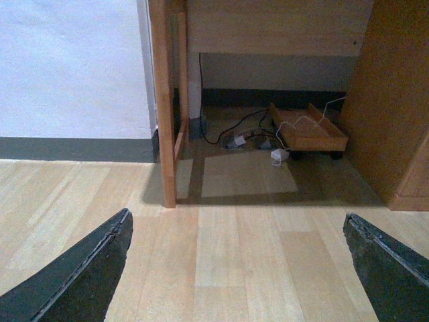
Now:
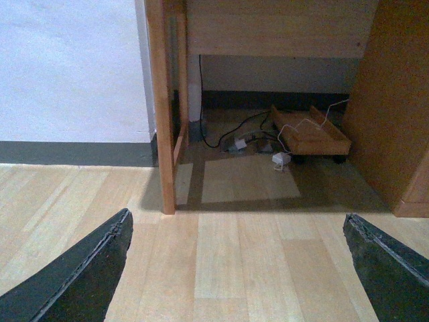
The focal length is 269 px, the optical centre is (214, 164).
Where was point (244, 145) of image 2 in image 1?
[244, 141]
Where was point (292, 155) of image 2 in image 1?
[290, 152]
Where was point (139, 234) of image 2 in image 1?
[140, 227]
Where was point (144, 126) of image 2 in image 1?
[145, 122]
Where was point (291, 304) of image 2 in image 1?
[288, 292]
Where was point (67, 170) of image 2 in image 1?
[69, 166]
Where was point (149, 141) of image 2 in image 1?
[150, 137]
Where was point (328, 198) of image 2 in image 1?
[325, 193]
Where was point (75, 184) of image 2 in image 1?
[78, 179]
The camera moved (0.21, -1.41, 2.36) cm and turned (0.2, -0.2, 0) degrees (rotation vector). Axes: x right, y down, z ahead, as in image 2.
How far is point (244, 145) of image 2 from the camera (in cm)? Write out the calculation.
In image 1: (244, 141)
Lens distortion: small
Without the rotation = (244, 141) rotated by (-0.2, 0.2, 0) degrees = (245, 142)
Parallax in y = 142 - 145 = -3 px, too small to triangulate
Depth ≈ 124.3 cm
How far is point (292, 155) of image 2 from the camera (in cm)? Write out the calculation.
In image 1: (290, 152)
Lens distortion: small
Without the rotation = (290, 152) rotated by (-0.2, 0.2, 0) degrees = (291, 153)
Parallax in y = 153 - 155 = -2 px, too small to triangulate
Depth ≈ 118.2 cm
